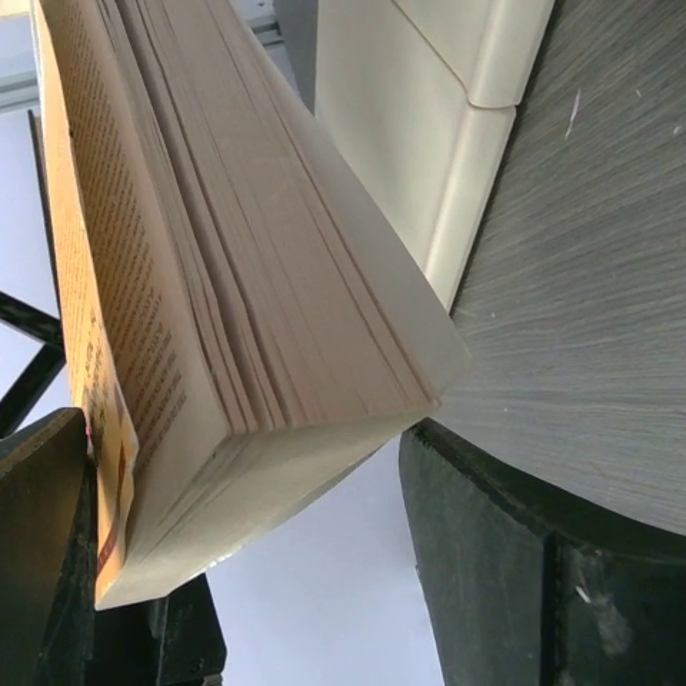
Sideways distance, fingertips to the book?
0.4 cm right

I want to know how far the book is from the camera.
9.2 cm

